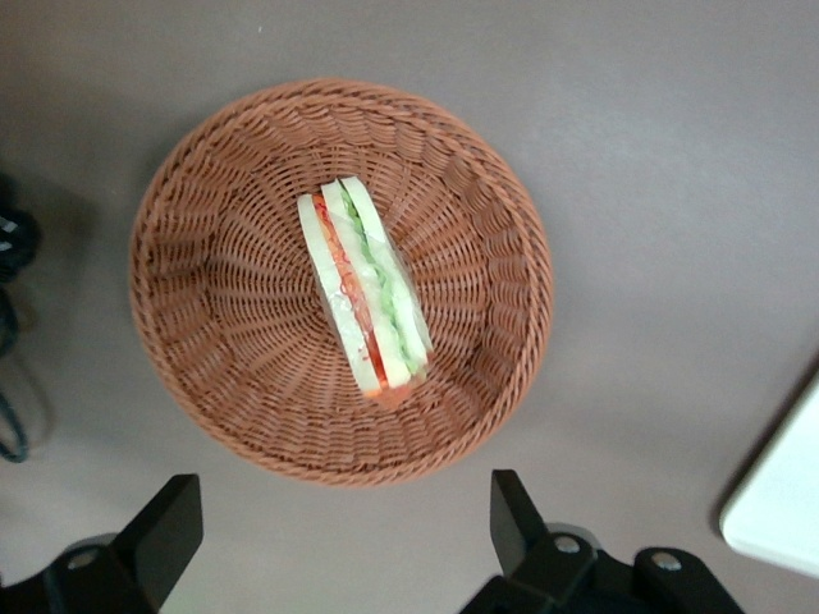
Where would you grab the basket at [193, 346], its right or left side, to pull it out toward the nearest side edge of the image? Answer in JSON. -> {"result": "left"}
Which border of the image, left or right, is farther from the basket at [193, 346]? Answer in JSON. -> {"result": "right"}
